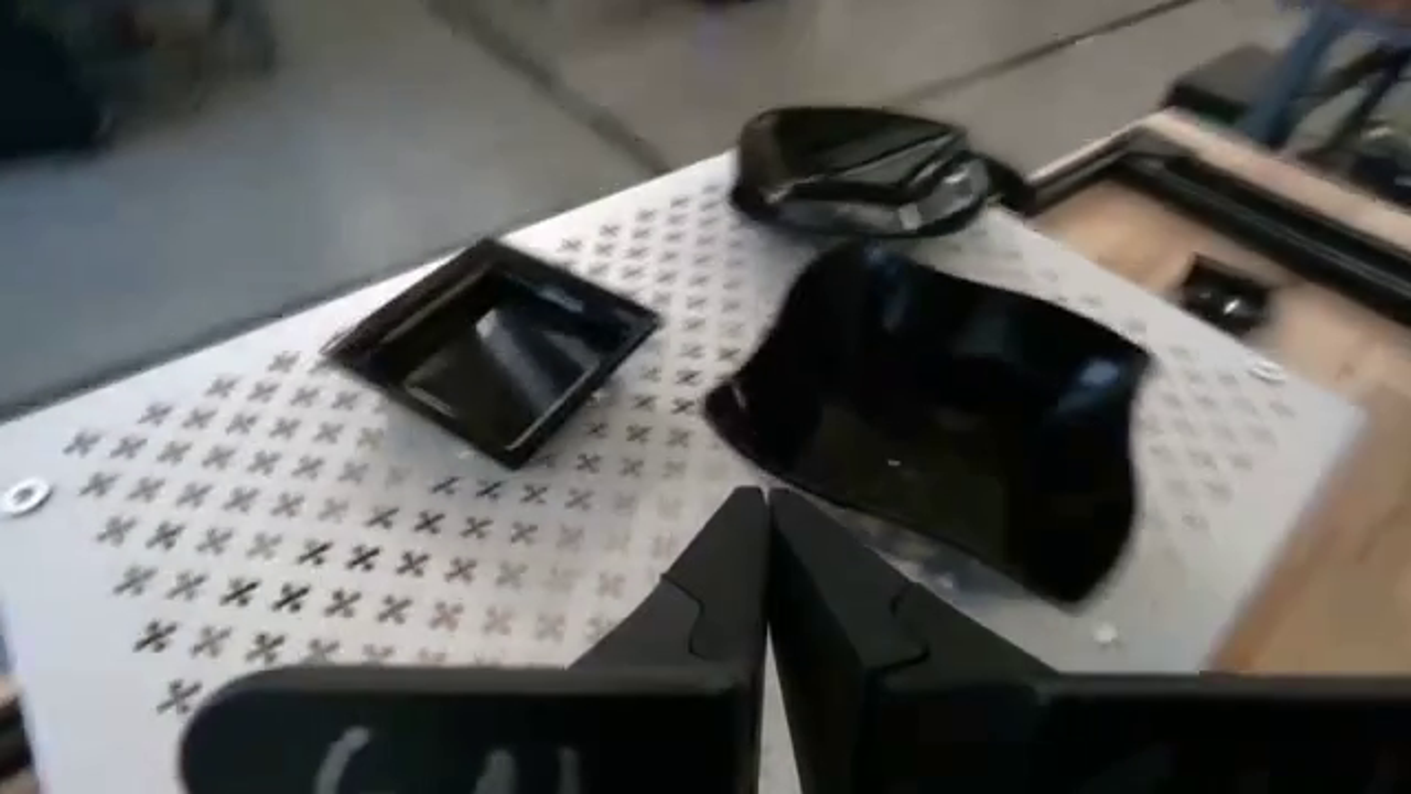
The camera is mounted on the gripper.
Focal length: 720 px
### Using clock directions with 12 straight ahead, is the glossy black squarish plate near x=929, y=398 nearer 3 o'clock or 9 o'clock for someone behind the camera facing the same way?
A: 9 o'clock B: 3 o'clock
B

### If a hand at the photo's centre reaches for the white perforated platform, does it go right or left?
A: left B: right
A

